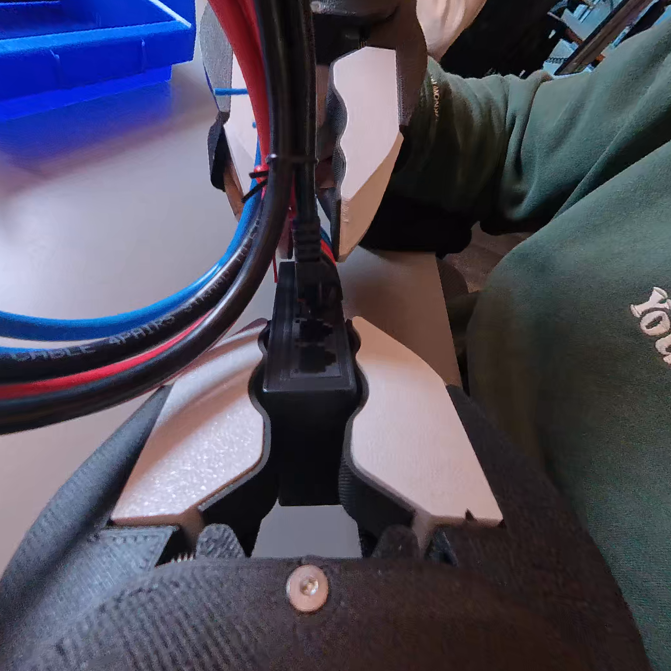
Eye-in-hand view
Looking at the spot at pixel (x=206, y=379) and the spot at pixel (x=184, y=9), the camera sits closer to the spot at pixel (x=206, y=379).
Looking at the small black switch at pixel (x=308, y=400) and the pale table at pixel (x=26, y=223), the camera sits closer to the small black switch.
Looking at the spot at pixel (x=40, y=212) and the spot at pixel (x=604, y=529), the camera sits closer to the spot at pixel (x=604, y=529).
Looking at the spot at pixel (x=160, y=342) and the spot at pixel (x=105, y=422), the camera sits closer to the spot at pixel (x=160, y=342).
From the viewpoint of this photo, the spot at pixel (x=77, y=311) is 189 millimetres away.
